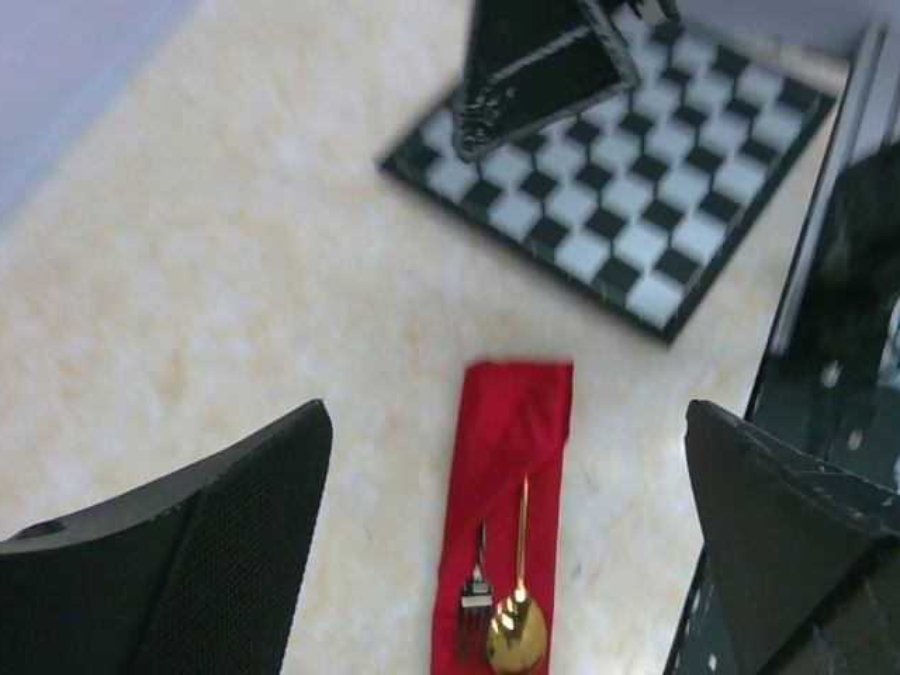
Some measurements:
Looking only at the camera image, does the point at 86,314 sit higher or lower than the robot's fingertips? Higher
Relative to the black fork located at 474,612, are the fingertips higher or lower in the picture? Higher
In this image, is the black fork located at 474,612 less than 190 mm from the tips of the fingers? Nope
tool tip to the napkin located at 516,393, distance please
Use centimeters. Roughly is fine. 33 cm
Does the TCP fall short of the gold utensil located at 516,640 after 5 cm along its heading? Nope
